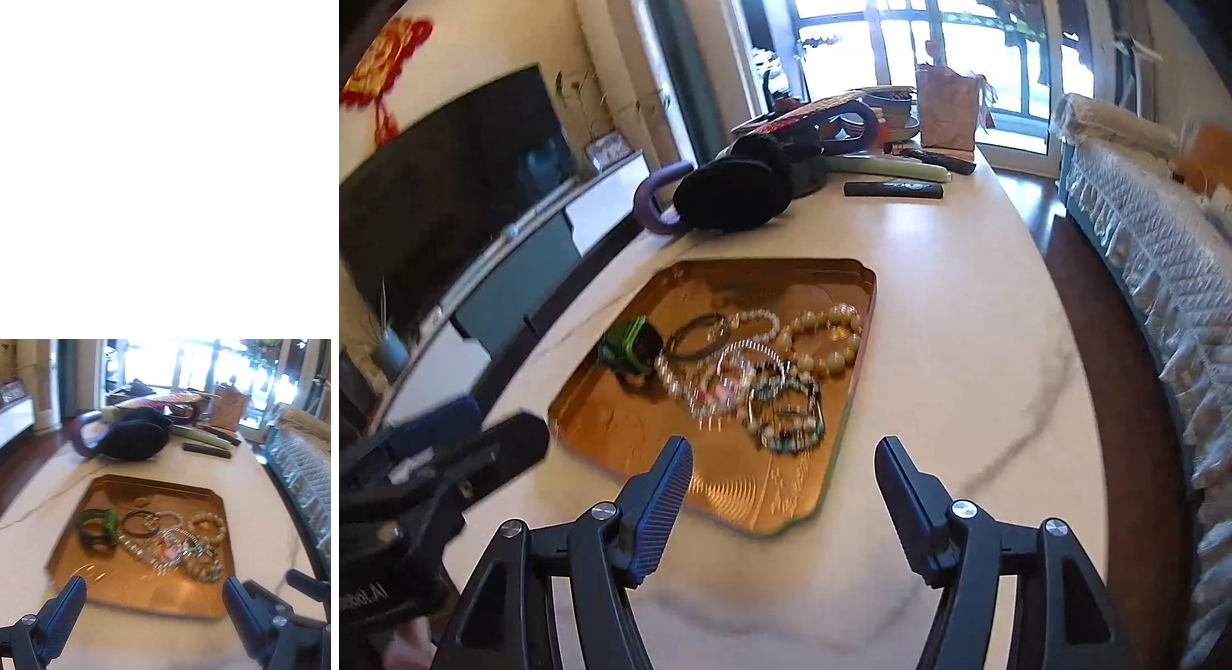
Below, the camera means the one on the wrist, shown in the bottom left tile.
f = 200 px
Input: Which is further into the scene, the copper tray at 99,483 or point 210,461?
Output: Point 210,461 sits farther back.
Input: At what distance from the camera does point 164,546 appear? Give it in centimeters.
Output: Depth: 29.2 cm.
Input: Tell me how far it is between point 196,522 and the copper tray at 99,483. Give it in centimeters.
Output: Around 20.1 cm.
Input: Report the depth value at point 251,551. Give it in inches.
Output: 12.5 in or so.
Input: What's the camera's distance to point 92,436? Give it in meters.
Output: Approximately 0.561 m.
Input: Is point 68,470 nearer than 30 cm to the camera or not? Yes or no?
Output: No
